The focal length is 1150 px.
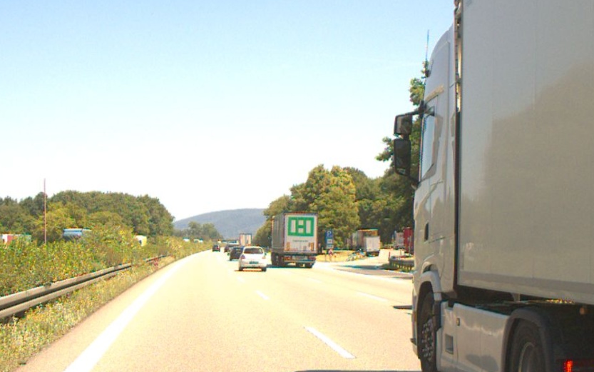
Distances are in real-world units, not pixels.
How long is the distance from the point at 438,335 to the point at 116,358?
4.75 metres

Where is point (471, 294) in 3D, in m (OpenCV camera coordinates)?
(1.68, 1.00, 11.21)

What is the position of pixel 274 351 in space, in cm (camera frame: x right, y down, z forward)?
(-34, 232, 1691)

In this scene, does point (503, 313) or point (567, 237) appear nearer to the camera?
point (567, 237)

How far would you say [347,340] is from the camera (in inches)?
750

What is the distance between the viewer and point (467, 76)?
11790mm

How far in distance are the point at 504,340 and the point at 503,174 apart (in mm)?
1340

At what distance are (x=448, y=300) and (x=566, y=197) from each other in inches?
162

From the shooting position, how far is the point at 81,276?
96.6 feet

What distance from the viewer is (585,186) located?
7.92 metres

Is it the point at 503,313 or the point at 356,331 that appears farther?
the point at 356,331

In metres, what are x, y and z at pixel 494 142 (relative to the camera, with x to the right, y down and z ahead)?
(1.69, -0.36, 10.07)

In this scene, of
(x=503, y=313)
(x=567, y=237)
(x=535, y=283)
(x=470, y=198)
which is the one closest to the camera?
(x=567, y=237)

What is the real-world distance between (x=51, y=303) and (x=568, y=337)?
15.7 metres

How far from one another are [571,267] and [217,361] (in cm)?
779

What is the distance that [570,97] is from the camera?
8.26 meters

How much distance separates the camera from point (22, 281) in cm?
1910

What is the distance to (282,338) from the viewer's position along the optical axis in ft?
63.0

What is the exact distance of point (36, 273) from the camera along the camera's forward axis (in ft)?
71.4

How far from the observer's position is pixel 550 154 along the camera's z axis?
861 cm

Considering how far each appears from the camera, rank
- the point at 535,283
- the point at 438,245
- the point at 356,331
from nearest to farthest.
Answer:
the point at 535,283 → the point at 438,245 → the point at 356,331

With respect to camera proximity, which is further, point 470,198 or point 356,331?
point 356,331

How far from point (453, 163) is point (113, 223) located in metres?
43.5
